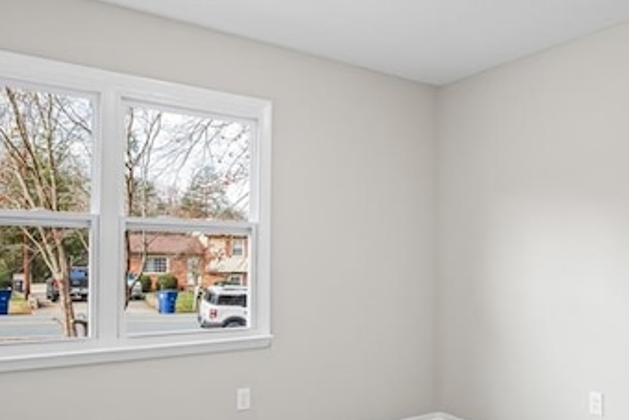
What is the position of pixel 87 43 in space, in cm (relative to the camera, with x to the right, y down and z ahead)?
(-116, -85, 331)

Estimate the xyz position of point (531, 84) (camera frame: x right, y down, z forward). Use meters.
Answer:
(1.43, -0.82, 3.78)

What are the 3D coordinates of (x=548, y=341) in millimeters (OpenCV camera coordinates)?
(1496, 837, 3521)

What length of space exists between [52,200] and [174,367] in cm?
110

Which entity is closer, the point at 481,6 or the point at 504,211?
the point at 481,6

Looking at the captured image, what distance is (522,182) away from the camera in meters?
3.80

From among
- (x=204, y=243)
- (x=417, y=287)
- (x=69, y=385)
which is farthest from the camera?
(x=417, y=287)

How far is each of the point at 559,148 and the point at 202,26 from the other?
2276mm

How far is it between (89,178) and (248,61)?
46.7 inches

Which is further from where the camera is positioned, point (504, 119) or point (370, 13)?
point (504, 119)

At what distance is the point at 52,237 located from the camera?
3222 millimetres

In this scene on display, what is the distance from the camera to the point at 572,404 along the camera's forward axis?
131 inches

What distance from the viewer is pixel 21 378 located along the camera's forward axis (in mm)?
2993

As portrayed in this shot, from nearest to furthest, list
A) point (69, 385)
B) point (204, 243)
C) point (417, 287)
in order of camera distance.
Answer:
point (69, 385) < point (204, 243) < point (417, 287)

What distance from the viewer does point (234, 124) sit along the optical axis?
3804 millimetres

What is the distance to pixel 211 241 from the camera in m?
3.67

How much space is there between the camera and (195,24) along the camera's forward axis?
3.61 m

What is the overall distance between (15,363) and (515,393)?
9.61 ft

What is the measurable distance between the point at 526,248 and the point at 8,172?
3005 mm

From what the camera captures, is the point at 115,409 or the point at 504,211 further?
the point at 504,211

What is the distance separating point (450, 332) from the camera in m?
4.31

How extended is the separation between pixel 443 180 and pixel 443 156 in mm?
185

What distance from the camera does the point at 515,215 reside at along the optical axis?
3.84 meters
